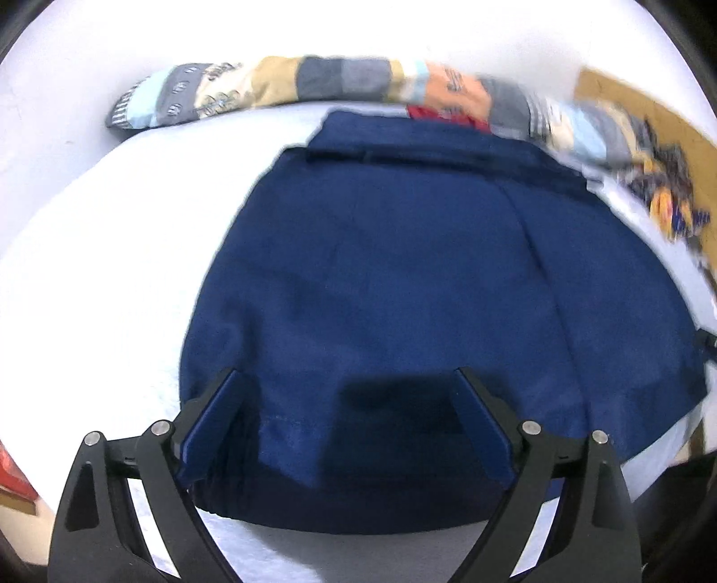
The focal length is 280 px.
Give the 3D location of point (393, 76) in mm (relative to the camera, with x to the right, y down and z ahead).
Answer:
(128, -625, 586)

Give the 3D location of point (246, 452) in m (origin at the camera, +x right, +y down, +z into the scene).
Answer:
(-0.042, 0.063, 0.095)

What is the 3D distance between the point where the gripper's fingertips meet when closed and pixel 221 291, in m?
0.077

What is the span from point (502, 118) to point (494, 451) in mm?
921

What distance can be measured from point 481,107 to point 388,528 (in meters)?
0.934

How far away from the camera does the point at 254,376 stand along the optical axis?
0.111 m

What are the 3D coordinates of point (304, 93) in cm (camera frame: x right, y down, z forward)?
(-12.6, -58.6, 62.5)

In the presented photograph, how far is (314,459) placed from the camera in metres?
0.095

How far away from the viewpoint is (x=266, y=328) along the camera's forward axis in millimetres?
125

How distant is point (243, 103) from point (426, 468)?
0.892m

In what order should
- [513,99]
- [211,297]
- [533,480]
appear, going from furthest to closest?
[513,99] → [211,297] → [533,480]

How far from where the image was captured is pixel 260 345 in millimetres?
119

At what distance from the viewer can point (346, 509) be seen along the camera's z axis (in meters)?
0.086

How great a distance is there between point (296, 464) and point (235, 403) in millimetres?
34

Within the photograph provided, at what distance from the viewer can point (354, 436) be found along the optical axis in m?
0.100

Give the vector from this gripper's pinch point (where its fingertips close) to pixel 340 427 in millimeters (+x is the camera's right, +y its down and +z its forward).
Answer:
(-3, 17, -29)

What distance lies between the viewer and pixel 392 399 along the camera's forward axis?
0.356 feet

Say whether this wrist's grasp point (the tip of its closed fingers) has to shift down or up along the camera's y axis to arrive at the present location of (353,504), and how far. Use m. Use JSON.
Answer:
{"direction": "down", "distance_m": 0.047}

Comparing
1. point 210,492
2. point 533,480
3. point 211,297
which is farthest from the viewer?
point 211,297

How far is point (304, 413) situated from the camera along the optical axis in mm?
104

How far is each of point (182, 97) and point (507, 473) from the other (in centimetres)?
98.3

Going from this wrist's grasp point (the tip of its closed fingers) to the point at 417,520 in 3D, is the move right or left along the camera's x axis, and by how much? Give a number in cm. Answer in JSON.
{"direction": "right", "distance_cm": 2.9}

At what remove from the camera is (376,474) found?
9.1 centimetres

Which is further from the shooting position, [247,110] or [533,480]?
[247,110]

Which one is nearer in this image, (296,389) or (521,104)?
(296,389)

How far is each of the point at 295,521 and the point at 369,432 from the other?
5.0cm
